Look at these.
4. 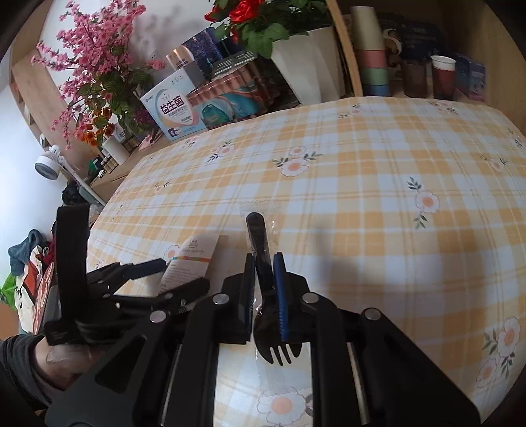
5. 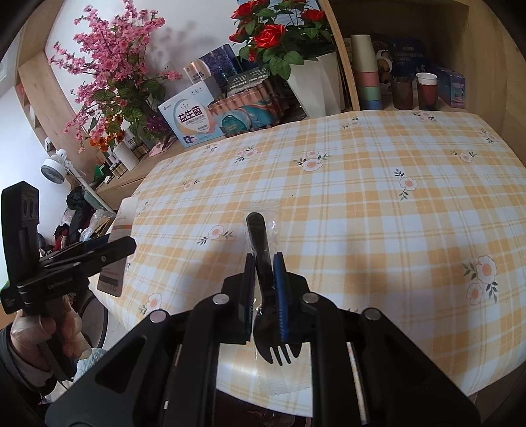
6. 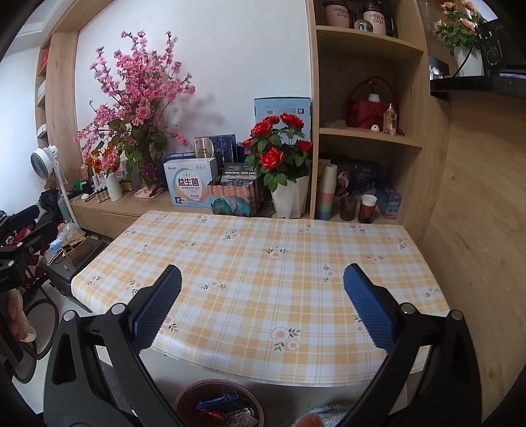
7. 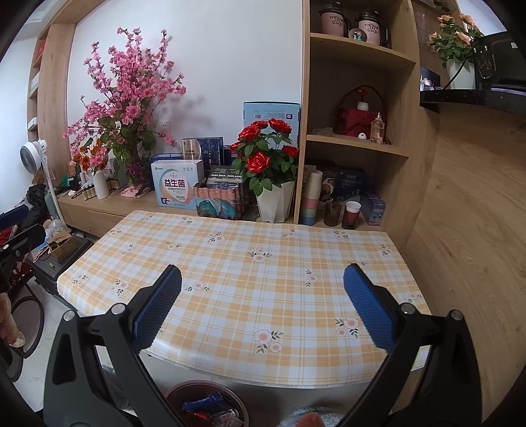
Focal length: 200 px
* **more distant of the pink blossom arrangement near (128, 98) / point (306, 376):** the pink blossom arrangement near (128, 98)
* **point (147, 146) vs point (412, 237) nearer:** point (412, 237)
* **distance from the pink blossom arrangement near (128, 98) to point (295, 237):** 1.048m
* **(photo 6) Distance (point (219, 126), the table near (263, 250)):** 0.775m
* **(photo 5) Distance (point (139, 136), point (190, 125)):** 0.564m
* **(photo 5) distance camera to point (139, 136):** 1.020m
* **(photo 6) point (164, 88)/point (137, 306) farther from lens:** point (164, 88)
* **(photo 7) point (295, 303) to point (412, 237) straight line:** 0.635m
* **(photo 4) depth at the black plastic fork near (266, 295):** 0.108m
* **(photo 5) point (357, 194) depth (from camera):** 0.276m
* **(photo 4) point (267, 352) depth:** 0.089m
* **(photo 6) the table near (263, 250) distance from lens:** 0.639m
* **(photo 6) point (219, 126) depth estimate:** 1.058m
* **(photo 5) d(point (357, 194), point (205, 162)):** 0.424m
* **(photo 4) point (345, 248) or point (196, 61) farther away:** point (196, 61)
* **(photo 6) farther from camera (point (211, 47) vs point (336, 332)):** point (211, 47)
